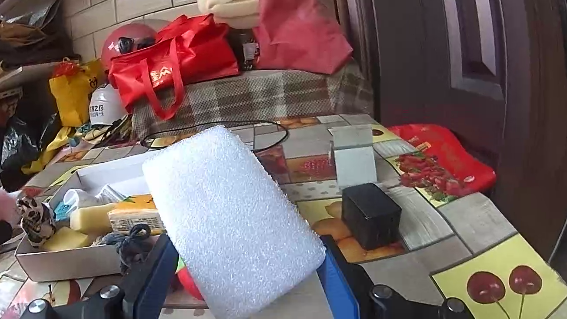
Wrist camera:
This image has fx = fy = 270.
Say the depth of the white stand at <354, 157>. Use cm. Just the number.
33.4
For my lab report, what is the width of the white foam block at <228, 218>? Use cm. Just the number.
5.1
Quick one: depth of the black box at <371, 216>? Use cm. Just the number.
21.7
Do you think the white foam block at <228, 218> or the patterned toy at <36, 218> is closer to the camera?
white foam block
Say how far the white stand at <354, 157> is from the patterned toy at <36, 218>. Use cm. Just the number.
40.0
